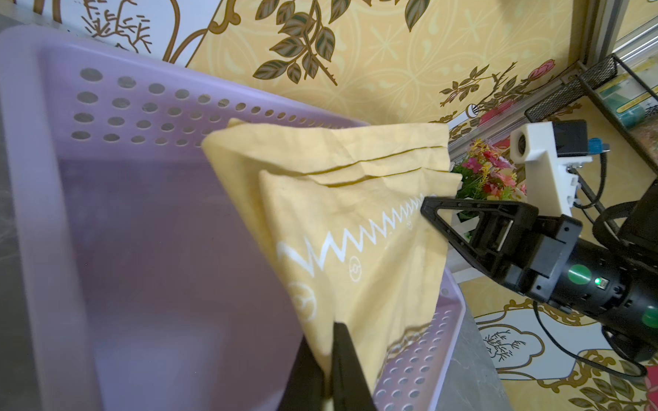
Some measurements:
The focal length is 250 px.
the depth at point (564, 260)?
0.199 metres.

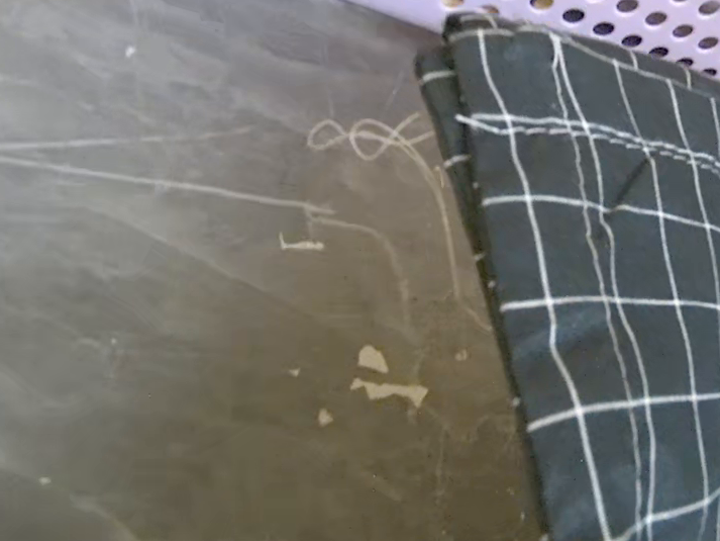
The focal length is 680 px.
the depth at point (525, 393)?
0.091 metres.

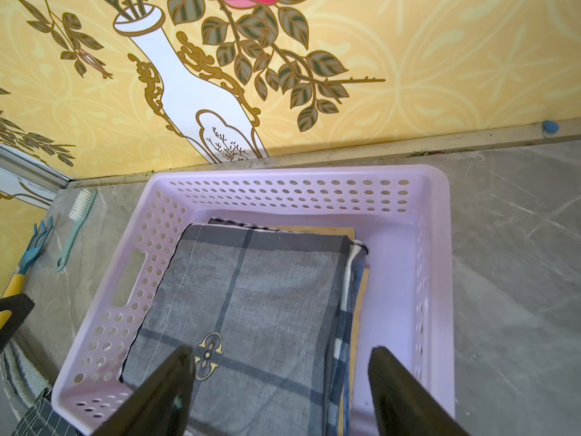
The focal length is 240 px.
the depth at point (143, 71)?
0.291 metres.

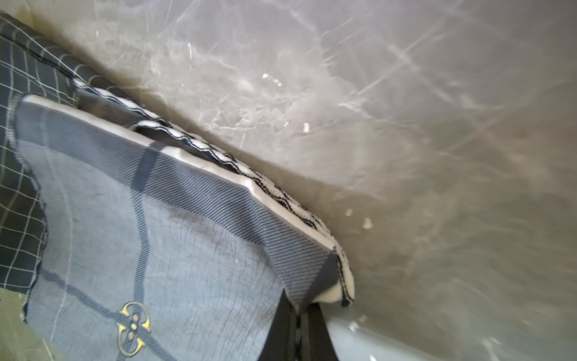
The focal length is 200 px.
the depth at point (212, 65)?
0.120 metres.

